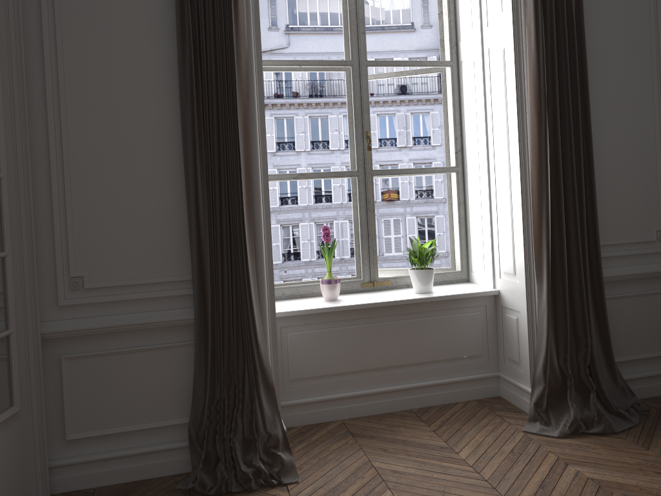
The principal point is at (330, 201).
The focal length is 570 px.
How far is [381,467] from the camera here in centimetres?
280

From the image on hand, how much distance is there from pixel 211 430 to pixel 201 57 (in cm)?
184

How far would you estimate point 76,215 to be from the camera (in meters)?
2.77

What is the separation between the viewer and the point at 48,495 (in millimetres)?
2642

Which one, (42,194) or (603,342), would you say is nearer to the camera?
(42,194)

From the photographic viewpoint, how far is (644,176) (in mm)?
3553

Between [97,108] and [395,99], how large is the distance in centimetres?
451

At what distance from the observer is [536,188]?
325 cm

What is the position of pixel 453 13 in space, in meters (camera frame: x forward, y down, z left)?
(3.97, -1.30, -0.85)

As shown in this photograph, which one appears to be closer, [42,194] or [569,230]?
[42,194]

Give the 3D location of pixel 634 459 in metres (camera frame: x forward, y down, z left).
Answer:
(2.75, 1.24, -1.47)

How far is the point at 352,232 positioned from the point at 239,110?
4.07m

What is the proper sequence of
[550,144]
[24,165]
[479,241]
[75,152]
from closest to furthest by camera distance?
[24,165]
[75,152]
[550,144]
[479,241]

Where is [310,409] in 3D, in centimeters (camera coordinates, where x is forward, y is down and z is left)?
(339, 123, 12)

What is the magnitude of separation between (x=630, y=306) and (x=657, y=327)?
0.79 feet

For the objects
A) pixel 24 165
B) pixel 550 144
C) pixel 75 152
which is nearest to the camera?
pixel 24 165

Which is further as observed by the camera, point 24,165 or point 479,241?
point 479,241

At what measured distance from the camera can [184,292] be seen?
2.88 meters

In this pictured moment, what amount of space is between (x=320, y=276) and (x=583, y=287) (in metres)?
3.82

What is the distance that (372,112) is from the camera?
6795mm

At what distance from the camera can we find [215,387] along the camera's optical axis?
9.22 feet

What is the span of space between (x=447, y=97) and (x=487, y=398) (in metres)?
2.07

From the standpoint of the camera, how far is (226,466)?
2.69 m
